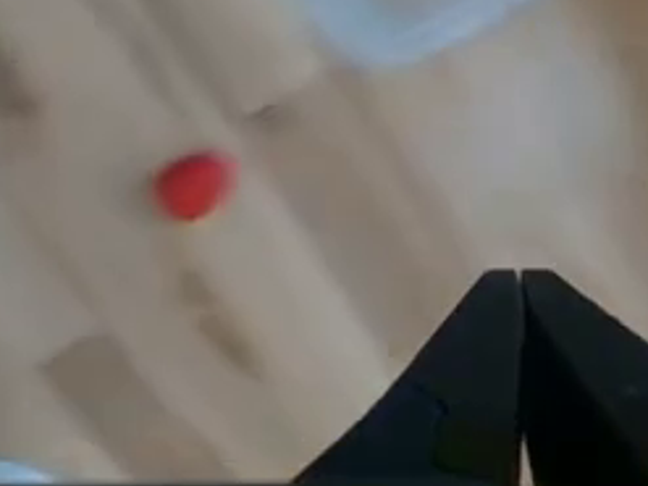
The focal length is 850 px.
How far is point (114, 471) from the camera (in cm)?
36.4
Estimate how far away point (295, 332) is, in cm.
33.8
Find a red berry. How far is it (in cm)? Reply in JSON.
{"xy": [195, 182], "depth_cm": 30.3}
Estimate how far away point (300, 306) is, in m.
0.334
